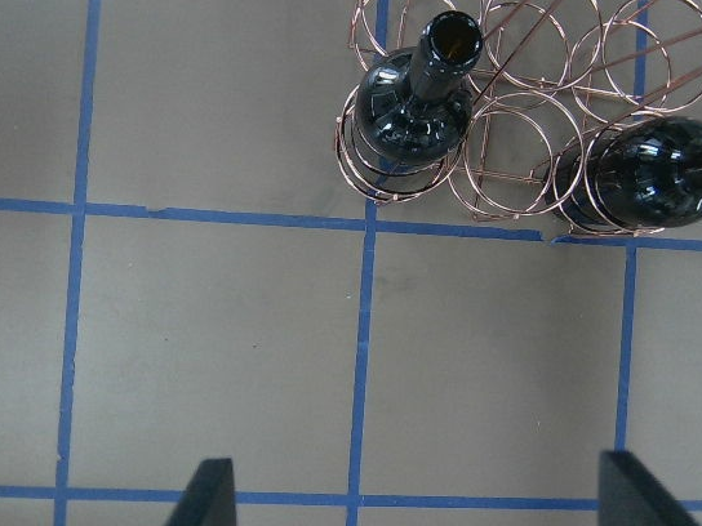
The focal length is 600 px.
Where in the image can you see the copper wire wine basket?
(532, 156)

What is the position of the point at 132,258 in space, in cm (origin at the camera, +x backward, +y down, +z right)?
(-50.9, -0.4, -18.4)

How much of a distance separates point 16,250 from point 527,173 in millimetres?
440

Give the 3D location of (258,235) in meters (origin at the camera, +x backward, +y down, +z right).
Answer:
(-0.514, -0.024, -0.079)

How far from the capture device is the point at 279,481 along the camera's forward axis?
0.521 metres

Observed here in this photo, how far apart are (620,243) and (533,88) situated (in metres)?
0.160

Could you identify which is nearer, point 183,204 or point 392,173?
point 392,173

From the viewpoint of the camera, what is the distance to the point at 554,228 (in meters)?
0.525

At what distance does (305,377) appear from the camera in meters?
0.520

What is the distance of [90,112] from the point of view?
0.503m

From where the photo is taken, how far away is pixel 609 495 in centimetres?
13.8

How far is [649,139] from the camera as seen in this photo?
1.202 ft

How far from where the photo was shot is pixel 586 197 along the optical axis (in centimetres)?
42.4

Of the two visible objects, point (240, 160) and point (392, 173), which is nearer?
point (392, 173)

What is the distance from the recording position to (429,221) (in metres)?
0.521

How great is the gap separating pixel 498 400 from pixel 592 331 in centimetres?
10.5

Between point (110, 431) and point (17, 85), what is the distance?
0.980 feet

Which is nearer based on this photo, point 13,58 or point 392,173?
point 392,173
